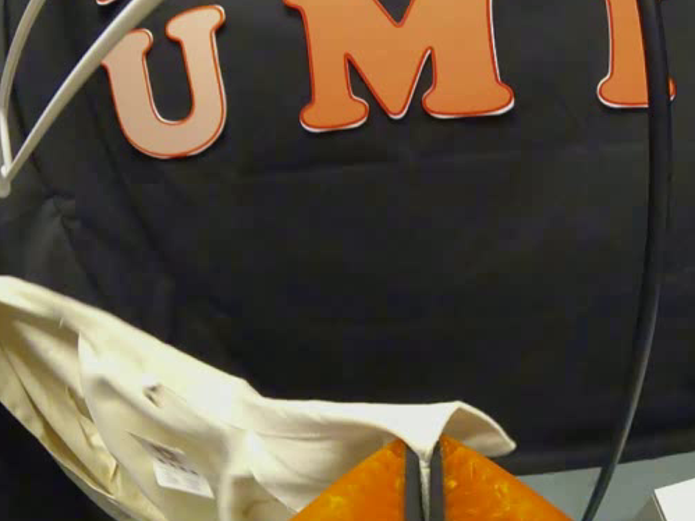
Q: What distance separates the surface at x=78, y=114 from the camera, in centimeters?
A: 81.8
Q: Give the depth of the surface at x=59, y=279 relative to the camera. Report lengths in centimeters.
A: 90.1
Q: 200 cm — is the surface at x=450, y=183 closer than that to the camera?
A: Yes.
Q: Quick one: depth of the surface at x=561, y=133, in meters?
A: 0.651
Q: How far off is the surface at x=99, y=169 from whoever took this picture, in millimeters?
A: 887
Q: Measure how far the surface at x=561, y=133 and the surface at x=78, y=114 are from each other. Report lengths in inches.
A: 39.4
